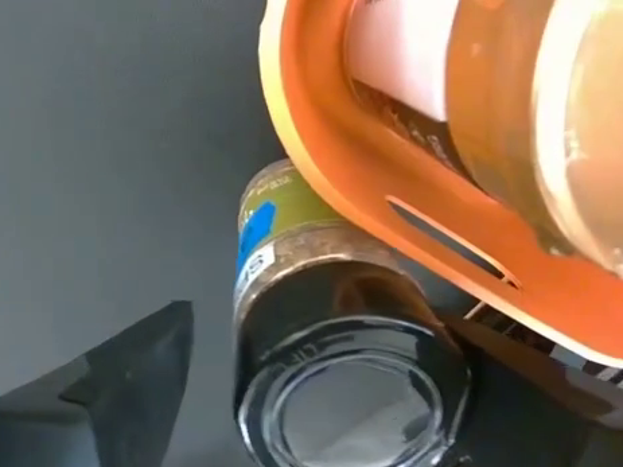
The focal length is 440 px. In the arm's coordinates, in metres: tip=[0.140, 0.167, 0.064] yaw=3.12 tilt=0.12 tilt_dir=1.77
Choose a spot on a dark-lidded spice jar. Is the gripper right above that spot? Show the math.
Dark-lidded spice jar: at (342, 364)
Going straight down, the gripper lands at: (312, 319)
Gap right in the picture ≈ 0.002 m
Gap up in the picture ≈ 0.013 m (as if seen from straight overhead; perspective puts the point's pixel below the landing spot)
Picture right, in the arm's axes = (cos(yaw), sin(yaw)) = (cos(3.12), sin(3.12)) = (-1.000, 0.022)
Picture up, in the arm's axes = (-sin(yaw), cos(yaw)) = (-0.022, -1.000)
Move = gap right × picture right + gap up × picture up = 0.002 × (-1.000, 0.022) + 0.013 × (-0.022, -1.000) = (-0.002, -0.013) m
Target = tip + move = (0.140, 0.167) + (-0.002, -0.013) = (0.138, 0.154) m
Distance to move = √((-0.002)² + (-0.013)²) = 0.013 m
Lined up (within 0.02 m)? 0.013 < 0.02, so yes
